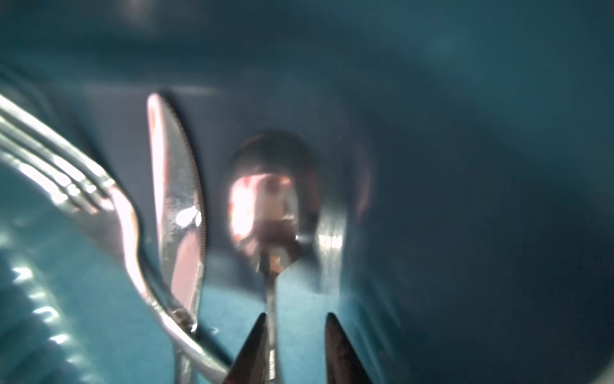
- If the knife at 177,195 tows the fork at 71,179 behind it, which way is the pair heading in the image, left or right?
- right
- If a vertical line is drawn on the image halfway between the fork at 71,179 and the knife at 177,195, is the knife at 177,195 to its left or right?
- right
